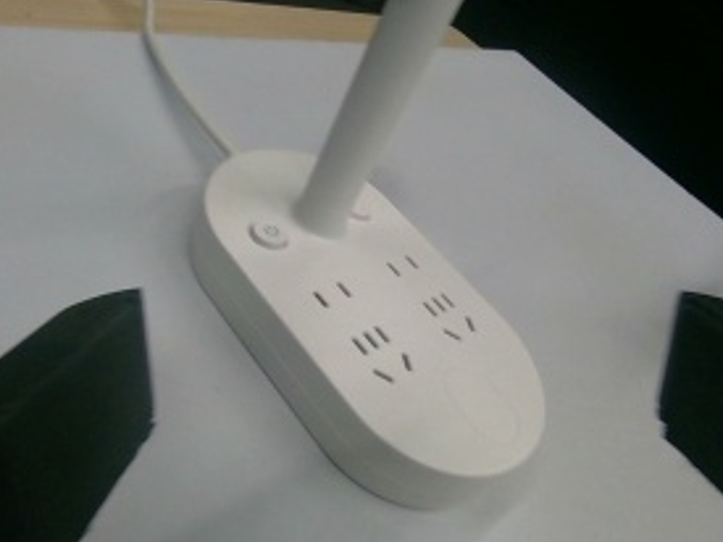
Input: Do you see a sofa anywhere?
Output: No
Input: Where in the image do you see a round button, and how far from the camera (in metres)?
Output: (269, 235), 0.229 m
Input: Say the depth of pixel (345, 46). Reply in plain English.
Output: Along the camera's viewing axis, pixel (345, 46) is 0.472 m out.
